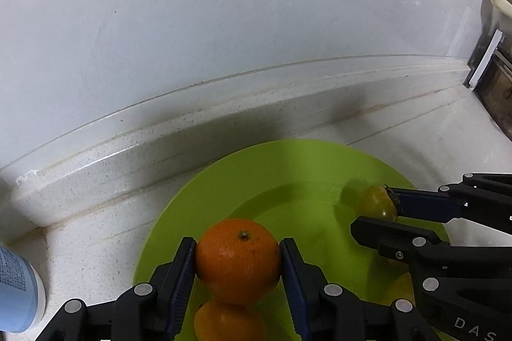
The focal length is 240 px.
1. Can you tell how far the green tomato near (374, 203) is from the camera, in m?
0.128 m from the camera.
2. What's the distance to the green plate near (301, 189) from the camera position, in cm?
Close to 16.5 cm.
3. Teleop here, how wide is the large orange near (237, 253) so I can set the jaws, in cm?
roughly 3.7 cm
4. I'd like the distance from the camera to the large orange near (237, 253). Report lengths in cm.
Roughly 9.7 cm.
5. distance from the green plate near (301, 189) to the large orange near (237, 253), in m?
About 0.085 m.
